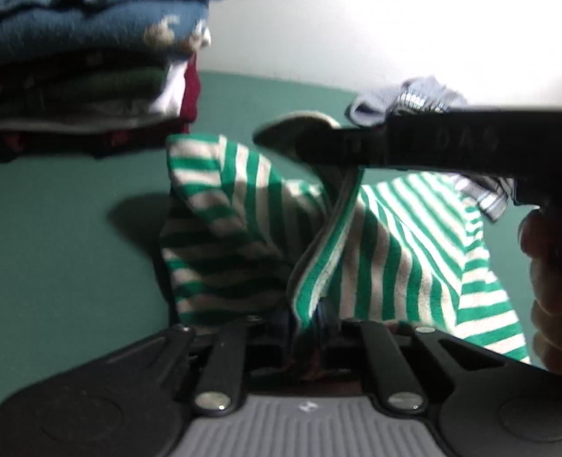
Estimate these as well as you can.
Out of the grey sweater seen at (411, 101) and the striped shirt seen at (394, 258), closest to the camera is the striped shirt.
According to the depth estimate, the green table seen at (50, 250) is 18.9 cm from the camera.
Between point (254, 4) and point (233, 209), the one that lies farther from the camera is point (254, 4).
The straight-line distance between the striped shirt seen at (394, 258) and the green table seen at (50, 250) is 23.1 cm.
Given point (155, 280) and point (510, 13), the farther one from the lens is point (510, 13).
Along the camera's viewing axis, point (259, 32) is 40.5 cm out.
